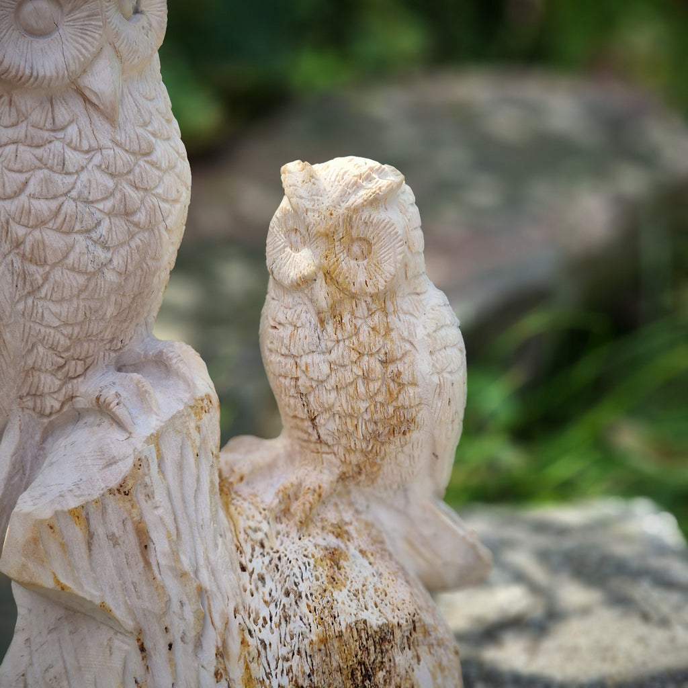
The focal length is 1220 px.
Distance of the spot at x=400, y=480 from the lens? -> 29.4cm
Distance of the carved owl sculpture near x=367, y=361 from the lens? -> 28.0cm
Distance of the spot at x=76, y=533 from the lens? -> 25.7cm
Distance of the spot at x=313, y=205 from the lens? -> 27.6cm
